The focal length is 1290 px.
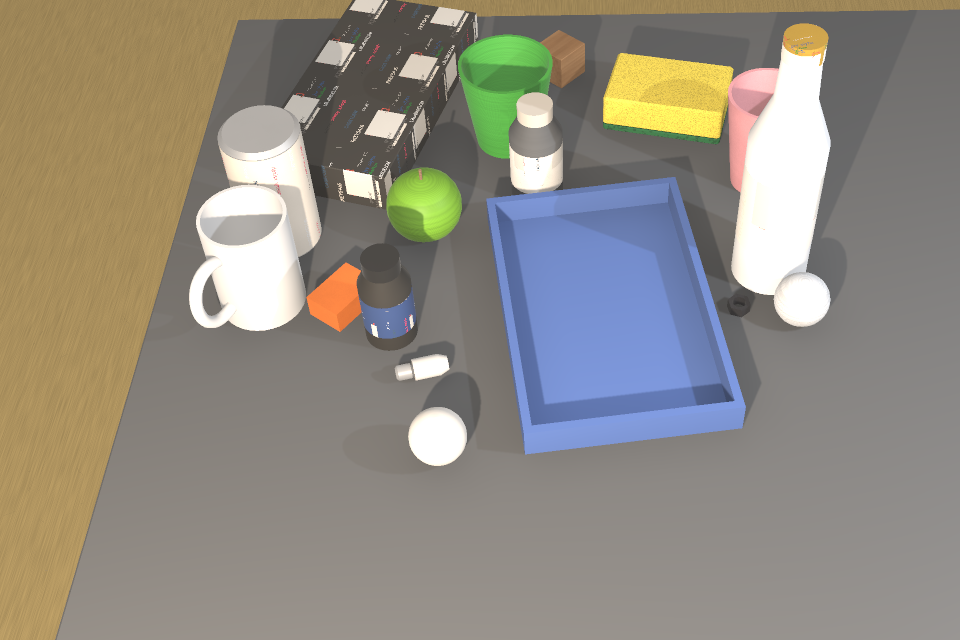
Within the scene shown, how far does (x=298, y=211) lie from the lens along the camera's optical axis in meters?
1.05

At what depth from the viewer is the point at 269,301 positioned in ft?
3.35

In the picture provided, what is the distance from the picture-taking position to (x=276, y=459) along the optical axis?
957 mm

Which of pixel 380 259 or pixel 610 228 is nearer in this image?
pixel 380 259

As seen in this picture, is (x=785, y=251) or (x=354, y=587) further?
(x=785, y=251)

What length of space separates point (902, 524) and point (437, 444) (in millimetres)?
328

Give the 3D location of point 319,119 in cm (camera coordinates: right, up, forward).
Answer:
(-14.4, 18.0, 115.2)

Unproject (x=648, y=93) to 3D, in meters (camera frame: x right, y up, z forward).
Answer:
(0.151, 0.203, 1.154)

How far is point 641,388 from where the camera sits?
977mm

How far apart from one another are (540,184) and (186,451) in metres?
0.37

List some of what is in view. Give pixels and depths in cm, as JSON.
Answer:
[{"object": "ball", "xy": [437, 436], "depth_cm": 91.5}, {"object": "bottle", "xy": [535, 146], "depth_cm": 106.7}]

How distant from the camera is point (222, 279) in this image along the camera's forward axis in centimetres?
100.4

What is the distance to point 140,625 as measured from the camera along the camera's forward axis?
0.87 meters

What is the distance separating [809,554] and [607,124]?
18.24 inches

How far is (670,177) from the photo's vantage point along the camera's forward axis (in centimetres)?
109.5

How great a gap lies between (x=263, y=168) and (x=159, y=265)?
1.44 m

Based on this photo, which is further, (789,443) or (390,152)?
(390,152)

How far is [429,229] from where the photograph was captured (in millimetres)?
1063
